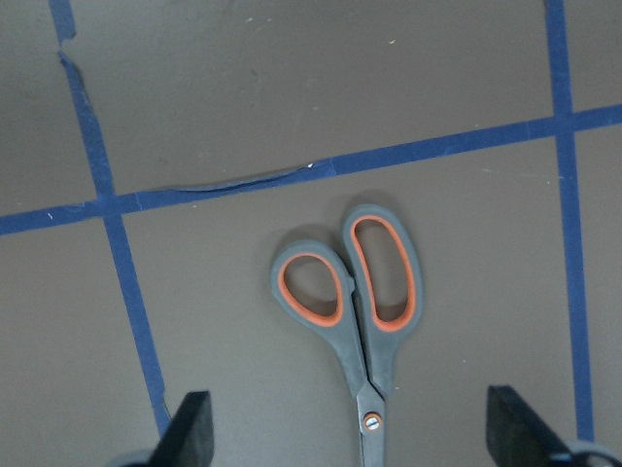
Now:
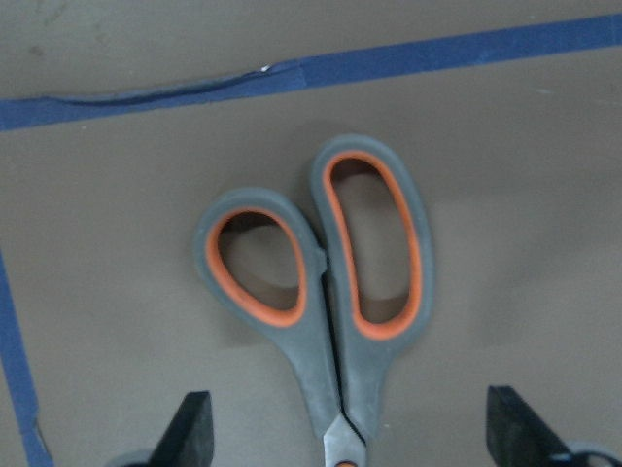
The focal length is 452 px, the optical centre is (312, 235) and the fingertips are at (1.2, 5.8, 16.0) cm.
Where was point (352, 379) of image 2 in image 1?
[373, 358]
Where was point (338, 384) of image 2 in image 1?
[365, 361]
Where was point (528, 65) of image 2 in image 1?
[475, 154]
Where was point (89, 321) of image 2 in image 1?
[198, 330]
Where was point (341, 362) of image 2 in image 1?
[366, 347]
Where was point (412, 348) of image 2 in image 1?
[412, 336]
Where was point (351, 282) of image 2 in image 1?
[370, 296]
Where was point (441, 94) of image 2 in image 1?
[422, 175]
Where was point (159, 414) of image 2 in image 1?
[246, 389]
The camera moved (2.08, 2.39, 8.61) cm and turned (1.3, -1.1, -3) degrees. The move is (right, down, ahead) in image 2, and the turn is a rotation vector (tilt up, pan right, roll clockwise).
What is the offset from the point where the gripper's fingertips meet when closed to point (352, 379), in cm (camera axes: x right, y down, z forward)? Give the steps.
Same point in image 1: (373, 358)
Lens distortion: small, but the shift is too small to rely on once the turn is undone
Depth ≈ 15.7 cm
Right of the camera = (x - centre x) * depth / focal length = (352 - 312) * 15.7 / 452 = 1.4 cm
Down from the camera = (y - centre y) * depth / focal length = (379 - 235) * 15.7 / 452 = 5.0 cm
Offset = (right, down, depth) - fingertips = (1.4, 5.0, 15.7) - (1.2, 5.8, 16.0) = (0.2, -0.8, -0.3) cm
Is that point where the fingertips would close? yes
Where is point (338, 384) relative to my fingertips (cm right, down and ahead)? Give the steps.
Same point in image 1: (365, 361)
Lens distortion: small
Without the rotation = (365, 361) rotated by (-1.3, 1.1, 3) degrees = (367, 375)
Disparity in x = 367 - 338 = 29 px
Pixels from centre = 367 - 312 = 55 px
Depth = (focal length * move right - pixels from centre * move ahead) / disparity = (452 * 2.08 - 55 * 8.61) / 29 = (940.16 - 473.55) / 29 = 466.61 / 29 = 16.1 cm
Right of the camera = (x - centre x) * depth / focal length = (338 - 312) * 16.1 / 452 = 0.9 cm
Down from the camera = (y - centre y) * depth / focal length = (384 - 235) * 16.1 / 452 = 5.3 cm
Offset = (right, down, depth) - fingertips = (0.9, 5.3, 16.1) - (1.2, 5.8, 16.0) = (-0.3, -0.5, 0.1) cm
Is that point where the fingertips would close? yes
